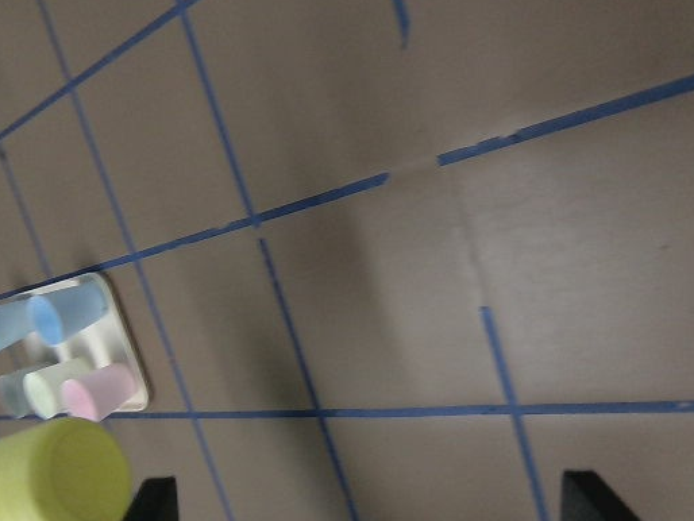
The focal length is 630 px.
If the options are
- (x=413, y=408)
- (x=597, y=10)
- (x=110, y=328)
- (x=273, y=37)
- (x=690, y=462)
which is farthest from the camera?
(x=110, y=328)

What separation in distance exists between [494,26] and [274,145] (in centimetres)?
25.3

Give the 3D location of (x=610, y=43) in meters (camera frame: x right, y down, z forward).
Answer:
(0.185, -0.152, 0.449)

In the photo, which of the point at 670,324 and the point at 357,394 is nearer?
the point at 670,324

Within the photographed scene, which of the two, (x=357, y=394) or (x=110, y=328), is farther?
(x=110, y=328)

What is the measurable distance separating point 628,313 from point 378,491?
14.45 inches

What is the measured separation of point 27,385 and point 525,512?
0.760 meters

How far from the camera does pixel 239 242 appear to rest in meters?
0.723

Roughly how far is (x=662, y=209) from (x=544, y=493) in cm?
29.4

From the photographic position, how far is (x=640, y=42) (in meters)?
0.440

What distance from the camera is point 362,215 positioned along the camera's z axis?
61.5 centimetres

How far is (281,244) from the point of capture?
0.687 metres

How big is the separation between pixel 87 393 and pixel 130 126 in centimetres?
37.8

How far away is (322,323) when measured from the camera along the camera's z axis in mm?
693

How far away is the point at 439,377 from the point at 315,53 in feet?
1.097

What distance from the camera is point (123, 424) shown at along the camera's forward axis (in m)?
1.007

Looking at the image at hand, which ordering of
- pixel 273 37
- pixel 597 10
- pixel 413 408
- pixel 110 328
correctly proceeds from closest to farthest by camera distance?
1. pixel 597 10
2. pixel 273 37
3. pixel 413 408
4. pixel 110 328

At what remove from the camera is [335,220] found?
0.635 m

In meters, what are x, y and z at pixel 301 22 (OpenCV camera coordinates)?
(-0.042, -0.220, 0.580)

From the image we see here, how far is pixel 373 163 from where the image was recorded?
0.589 metres

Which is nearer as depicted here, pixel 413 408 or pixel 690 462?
pixel 690 462

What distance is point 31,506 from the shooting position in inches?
12.39

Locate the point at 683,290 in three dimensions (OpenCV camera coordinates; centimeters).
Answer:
(25.1, 2.3, 47.9)
